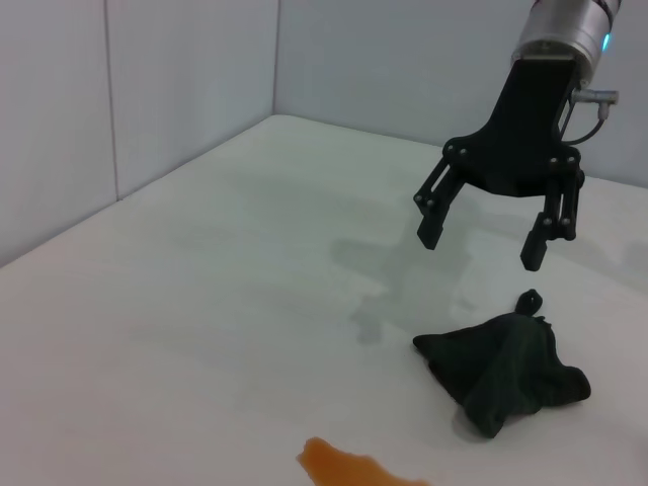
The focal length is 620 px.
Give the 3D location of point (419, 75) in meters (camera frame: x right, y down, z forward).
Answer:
(0.143, -0.238, 0.866)

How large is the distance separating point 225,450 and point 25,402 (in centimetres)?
12.7

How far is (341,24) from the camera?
0.872 m

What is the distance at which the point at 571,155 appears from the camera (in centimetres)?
40.4

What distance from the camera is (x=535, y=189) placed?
420 mm

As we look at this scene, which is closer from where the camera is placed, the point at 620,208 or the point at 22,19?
the point at 22,19

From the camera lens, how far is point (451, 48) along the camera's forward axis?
32.95 inches

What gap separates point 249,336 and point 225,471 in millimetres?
124

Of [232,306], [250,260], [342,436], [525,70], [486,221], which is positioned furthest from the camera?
[486,221]

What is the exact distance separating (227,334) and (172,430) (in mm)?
99

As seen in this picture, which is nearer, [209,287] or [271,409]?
[271,409]

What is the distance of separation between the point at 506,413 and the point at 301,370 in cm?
13.8

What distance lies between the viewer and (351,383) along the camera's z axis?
42.7cm

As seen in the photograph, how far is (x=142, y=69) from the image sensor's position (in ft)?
2.044

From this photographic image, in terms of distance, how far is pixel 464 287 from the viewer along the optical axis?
55.8cm

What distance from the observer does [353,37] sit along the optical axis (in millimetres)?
874

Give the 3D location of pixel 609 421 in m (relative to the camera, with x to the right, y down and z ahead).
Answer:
(0.198, 0.119, 0.422)

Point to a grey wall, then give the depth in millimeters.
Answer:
[153, 82], 645 millimeters
